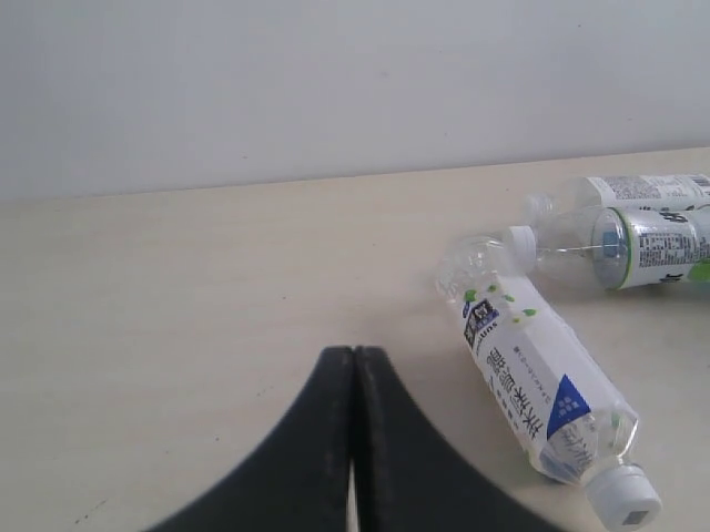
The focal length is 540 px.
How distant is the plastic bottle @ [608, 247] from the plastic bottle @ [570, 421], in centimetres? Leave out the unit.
19.9
